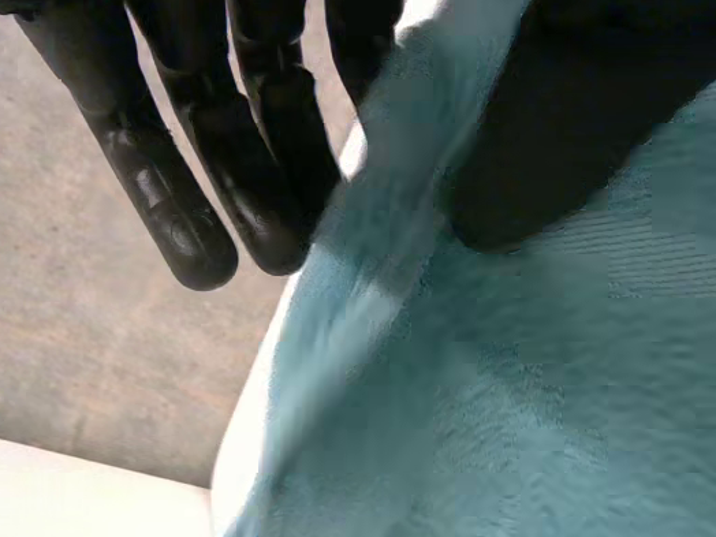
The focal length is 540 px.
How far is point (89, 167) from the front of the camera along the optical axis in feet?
1.570

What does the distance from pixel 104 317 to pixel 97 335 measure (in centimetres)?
1.8

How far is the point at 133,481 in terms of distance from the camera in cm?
49.2

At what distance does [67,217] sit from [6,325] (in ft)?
0.371

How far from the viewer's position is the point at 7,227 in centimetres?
46.5

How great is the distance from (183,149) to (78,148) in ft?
0.297

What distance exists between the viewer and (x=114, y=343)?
0.507 meters

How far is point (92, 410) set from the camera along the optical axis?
1.671 ft

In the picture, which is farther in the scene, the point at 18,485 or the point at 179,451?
the point at 179,451

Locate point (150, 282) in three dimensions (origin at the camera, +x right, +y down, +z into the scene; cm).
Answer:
(-19.8, 1.3, 50.9)

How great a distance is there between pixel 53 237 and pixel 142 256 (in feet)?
0.254

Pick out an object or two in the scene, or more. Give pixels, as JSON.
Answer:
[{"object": "towel", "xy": [565, 427]}]

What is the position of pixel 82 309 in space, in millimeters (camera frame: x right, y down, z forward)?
(-258, 38, 494)

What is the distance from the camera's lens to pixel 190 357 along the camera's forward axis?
20.91 inches

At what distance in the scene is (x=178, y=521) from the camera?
0.460 metres

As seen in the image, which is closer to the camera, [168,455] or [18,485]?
[18,485]

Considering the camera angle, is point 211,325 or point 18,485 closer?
point 18,485

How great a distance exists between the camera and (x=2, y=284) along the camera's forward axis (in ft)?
1.540
